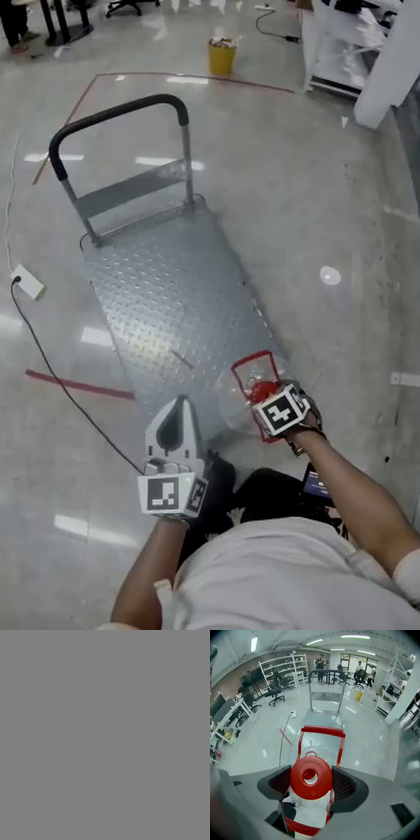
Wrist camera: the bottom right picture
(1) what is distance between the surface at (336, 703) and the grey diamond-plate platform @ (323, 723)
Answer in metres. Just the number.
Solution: 1.07
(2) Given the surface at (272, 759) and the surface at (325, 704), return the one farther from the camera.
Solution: surface at (325, 704)
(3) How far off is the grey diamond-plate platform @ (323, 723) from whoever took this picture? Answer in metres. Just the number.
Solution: 0.91
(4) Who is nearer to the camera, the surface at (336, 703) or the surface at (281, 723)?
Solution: surface at (281, 723)
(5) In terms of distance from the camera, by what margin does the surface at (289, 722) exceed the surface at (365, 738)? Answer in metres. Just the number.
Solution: 0.29
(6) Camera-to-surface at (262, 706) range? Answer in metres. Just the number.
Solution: 1.85
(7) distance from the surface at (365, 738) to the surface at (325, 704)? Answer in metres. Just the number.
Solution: 1.23
